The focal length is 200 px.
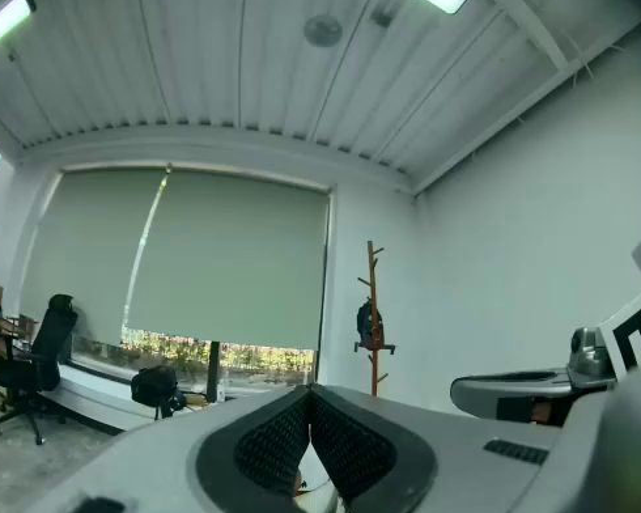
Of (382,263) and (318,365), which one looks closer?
(318,365)

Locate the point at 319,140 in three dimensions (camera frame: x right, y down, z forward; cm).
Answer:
(0.8, -118.0, 192.1)

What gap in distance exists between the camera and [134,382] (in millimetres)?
845

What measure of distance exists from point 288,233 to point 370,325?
1.120 metres

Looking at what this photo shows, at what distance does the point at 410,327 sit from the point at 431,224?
3.734 ft

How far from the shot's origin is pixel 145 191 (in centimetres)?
152.2

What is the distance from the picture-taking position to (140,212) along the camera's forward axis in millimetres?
1451

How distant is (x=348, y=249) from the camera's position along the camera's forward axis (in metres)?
1.781

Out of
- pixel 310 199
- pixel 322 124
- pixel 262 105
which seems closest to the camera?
pixel 262 105

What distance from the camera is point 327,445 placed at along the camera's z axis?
70 mm

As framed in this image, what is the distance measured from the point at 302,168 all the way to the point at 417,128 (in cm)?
115.4

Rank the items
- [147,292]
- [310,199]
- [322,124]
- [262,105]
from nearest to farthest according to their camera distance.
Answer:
[147,292], [262,105], [322,124], [310,199]

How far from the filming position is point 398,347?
1633mm

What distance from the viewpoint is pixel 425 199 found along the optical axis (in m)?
2.191

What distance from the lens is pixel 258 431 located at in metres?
0.053

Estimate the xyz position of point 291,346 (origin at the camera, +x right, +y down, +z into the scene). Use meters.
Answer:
(-0.242, 0.752, 1.538)

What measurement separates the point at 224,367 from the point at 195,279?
2.647 ft

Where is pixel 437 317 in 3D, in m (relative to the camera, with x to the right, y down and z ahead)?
(1.123, 0.544, 1.695)

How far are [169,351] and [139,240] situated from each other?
3.408ft

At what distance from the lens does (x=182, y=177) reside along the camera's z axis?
1.687 m

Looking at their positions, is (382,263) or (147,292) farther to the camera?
(382,263)

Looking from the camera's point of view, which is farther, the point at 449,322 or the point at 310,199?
the point at 310,199

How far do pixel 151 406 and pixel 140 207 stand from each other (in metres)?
1.742
